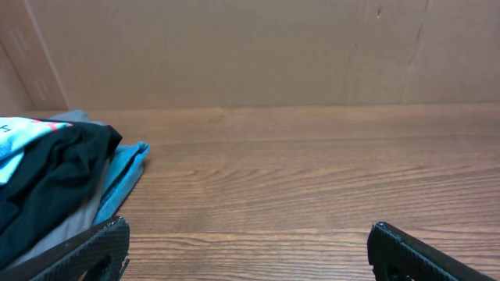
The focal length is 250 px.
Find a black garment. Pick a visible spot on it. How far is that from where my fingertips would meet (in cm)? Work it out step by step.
Where the fingertips would meet: at (248, 231), depth ≈ 9.5 cm
Black garment: at (55, 179), depth ≈ 24.5 cm
Forward = object depth - fingertip depth = 24.5 - 9.5 = 15.0 cm
Right of the fingertips ≈ -19.1 cm
Down from the fingertips ≈ 0.3 cm
Straight-line distance = √(forward² + right² + down²) = √(15.0² + (-19.1)² + 0.3²) = 24.3 cm
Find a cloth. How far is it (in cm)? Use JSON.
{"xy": [21, 129], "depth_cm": 26.7}
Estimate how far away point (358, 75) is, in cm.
58.4
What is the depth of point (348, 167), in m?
0.402
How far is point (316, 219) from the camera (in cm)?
31.2
